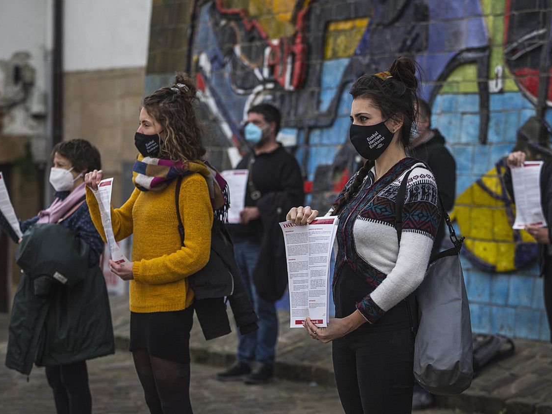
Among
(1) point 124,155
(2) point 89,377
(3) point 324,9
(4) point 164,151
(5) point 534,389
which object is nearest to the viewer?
(4) point 164,151

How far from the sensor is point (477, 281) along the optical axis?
322 inches

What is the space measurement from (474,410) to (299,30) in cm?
504

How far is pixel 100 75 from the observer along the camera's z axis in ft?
47.3

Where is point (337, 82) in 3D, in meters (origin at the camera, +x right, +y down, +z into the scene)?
(0.66, -1.35, 9.66)

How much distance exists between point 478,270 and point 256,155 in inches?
93.9

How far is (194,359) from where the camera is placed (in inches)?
339

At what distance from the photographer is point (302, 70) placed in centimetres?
991

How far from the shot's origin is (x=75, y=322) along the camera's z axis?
16.1ft

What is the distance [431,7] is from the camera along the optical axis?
8721mm

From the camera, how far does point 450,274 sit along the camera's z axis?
11.0 feet

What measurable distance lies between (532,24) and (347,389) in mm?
5230

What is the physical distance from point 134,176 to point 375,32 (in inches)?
216

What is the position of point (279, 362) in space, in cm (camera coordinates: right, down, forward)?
(3, 136, 784)

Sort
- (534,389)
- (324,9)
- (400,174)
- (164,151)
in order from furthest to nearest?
(324,9) > (534,389) > (164,151) > (400,174)

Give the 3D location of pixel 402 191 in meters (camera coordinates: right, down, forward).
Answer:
(0.47, -0.06, 3.34)

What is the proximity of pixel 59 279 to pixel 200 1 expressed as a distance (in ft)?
23.2

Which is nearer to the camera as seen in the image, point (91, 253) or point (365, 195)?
point (365, 195)

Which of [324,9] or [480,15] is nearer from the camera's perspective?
[480,15]

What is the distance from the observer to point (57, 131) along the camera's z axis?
50.1 ft

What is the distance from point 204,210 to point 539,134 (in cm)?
437

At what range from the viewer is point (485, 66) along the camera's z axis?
8.19 meters

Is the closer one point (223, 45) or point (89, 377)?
point (89, 377)
